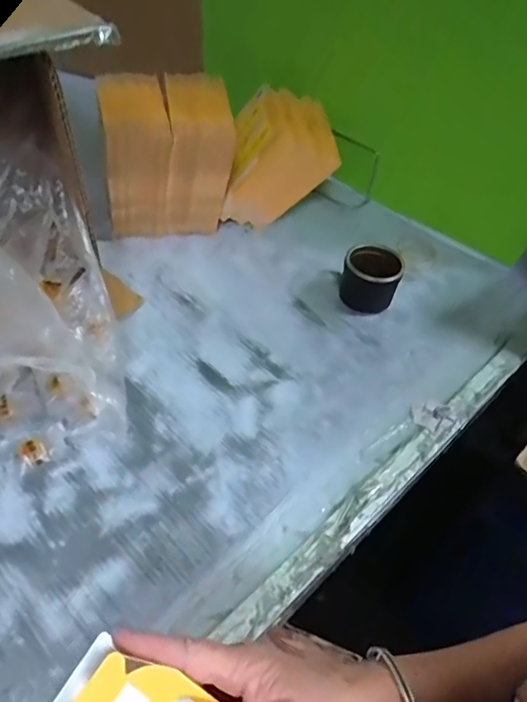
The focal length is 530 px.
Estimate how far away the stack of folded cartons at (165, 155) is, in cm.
67.0
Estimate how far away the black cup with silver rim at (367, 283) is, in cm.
61.8
